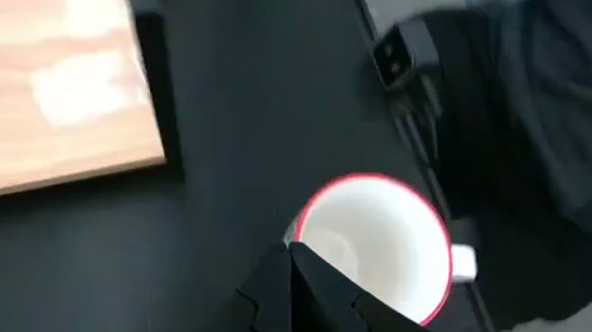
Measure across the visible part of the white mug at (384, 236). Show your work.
True size ≈ 8.5 cm
Edge pixels: (316, 194), (455, 281)
Apparent size = √((455 - 316)² + (281 - 194)²) = 164 px
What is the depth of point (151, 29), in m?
0.34
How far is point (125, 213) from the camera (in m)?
0.29
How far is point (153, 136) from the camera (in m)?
0.26
